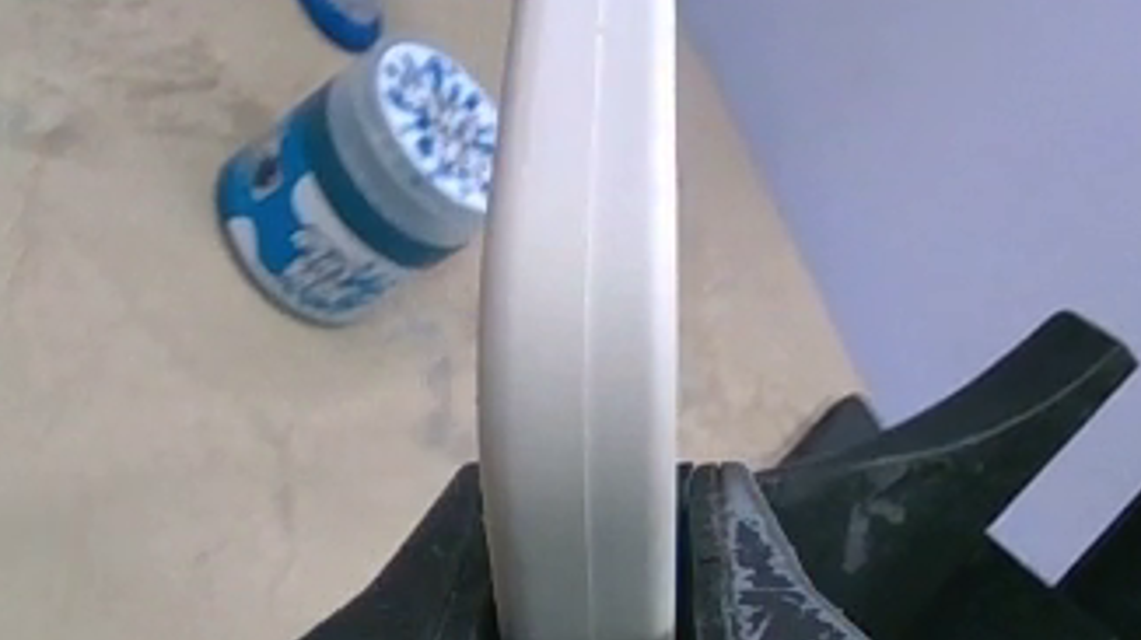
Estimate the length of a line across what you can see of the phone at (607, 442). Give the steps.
Actual size ~ 1.2 cm
Endpoints: (481, 442), (677, 442)
Apparent size = 677 - 481 = 196 px
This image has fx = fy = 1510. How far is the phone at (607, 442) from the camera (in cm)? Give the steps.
Distance = focal length * actual size / apparent size = 1510 * 1.2 / 196 = 9.2 cm
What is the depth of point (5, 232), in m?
0.384
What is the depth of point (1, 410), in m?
0.357
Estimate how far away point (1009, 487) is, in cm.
32.0
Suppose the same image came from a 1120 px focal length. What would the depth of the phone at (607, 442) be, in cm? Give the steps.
Distance = focal length * actual size / apparent size = 1120 * 1.2 / 196 = 6.9 cm
